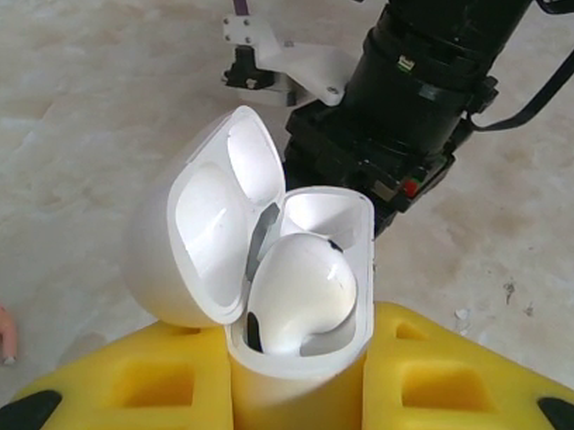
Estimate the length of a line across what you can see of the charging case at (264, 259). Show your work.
Physical size ≈ 3.7 cm
Edge pixels: (157, 177), (369, 340)
Apparent size = √((369 − 157)² + (340 − 177)²) = 267 px
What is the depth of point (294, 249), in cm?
7.5
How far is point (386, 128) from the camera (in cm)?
25.7
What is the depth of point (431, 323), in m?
0.078
